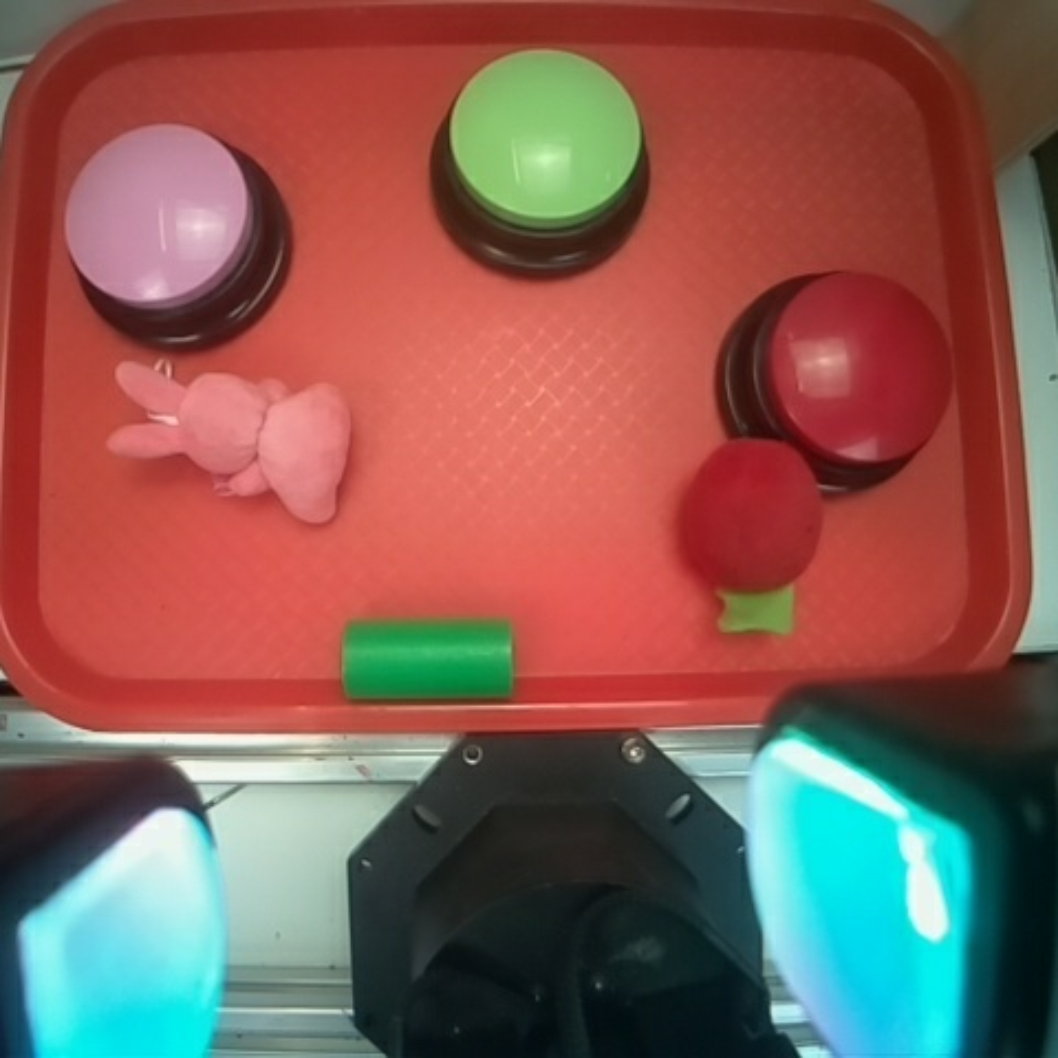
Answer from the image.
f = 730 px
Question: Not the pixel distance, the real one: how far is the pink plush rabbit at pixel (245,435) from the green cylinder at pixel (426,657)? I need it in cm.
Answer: Roughly 10.4 cm.

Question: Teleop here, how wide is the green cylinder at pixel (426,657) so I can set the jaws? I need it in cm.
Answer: I'd estimate 2.8 cm.

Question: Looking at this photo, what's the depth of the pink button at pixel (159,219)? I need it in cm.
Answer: Roughly 25.7 cm from the viewpoint.

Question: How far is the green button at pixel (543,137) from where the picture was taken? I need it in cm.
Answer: Approximately 26.2 cm.

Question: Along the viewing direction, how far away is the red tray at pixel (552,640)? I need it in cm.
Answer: Depth: 28.5 cm.

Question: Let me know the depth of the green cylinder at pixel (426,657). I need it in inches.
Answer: Maybe 10.1 in.

